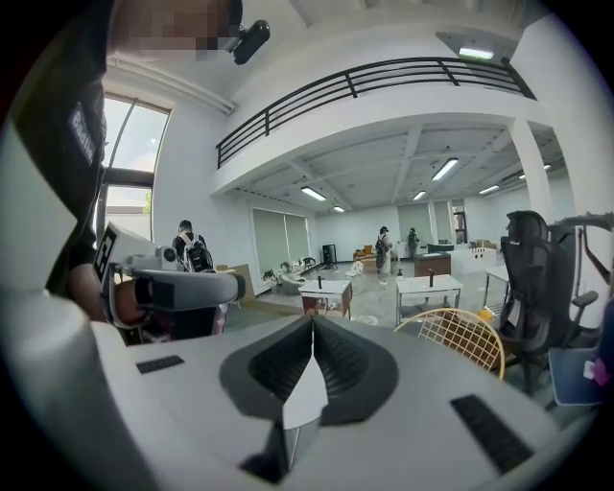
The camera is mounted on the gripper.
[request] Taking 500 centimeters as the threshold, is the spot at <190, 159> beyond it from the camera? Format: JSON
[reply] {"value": false}
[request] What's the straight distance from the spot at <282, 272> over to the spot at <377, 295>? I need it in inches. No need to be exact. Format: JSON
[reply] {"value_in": 123}
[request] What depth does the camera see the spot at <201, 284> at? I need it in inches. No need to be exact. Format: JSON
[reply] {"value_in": 3}
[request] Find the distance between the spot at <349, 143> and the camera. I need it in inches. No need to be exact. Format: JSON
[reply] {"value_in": 82}
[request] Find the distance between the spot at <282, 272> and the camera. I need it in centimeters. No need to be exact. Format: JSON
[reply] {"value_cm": 489}
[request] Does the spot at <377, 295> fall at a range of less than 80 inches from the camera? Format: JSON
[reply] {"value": false}
